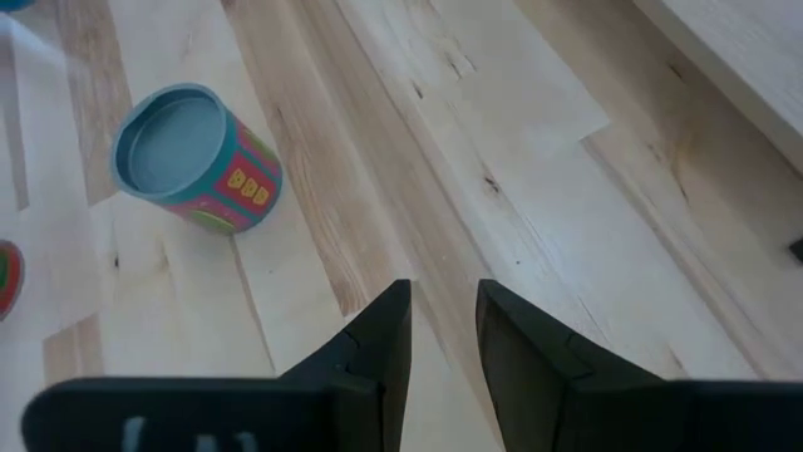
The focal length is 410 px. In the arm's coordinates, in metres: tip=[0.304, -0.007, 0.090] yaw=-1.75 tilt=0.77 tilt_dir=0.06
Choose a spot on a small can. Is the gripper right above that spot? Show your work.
Small can: at (193, 163)
Going straight down, the gripper lands at: (476, 343)
Offset right in the picture ≈ -0.128 m
Offset up in the picture ≈ 0.083 m
Picture right, in the arm's axes = (cos(yaw), sin(yaw)) = (cos(-1.75), sin(-1.75)) = (-0.178, -0.984)
Picture up, in the arm's axes = (-sin(yaw), cos(yaw)) = (0.984, -0.178)
Move = offset right * picture right + offset up * picture up = -0.128 * (-0.178, -0.984) + 0.083 * (0.984, -0.178) = (0.104, 0.111) m
New position = tip + move = (0.304, -0.007) + (0.104, 0.111) = (0.408, 0.104) m
Distance to move = sqrt(0.104^2 + 0.111^2) = 0.152 m
Lined up (within 0.02 m)? 0.152 >= 0.02, so no
